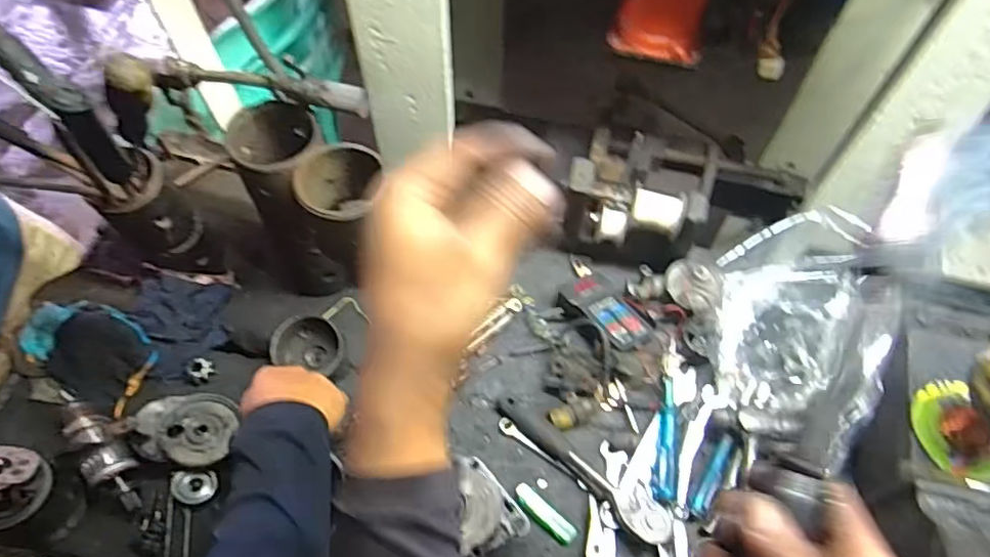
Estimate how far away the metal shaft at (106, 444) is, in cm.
65.5
